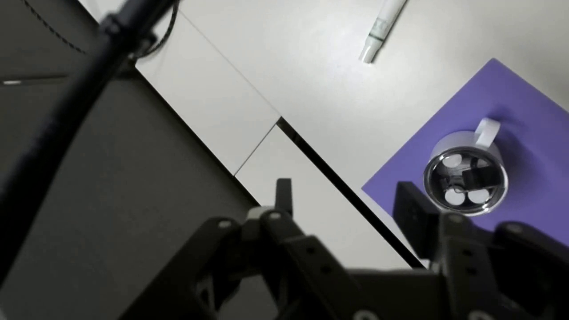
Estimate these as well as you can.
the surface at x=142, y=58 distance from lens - 696 millimeters.
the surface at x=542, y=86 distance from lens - 392 millimeters.
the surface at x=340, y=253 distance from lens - 598 millimeters.
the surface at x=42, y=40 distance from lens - 641 millimeters.
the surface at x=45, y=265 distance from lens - 406 millimeters.
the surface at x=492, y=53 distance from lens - 406 millimeters.
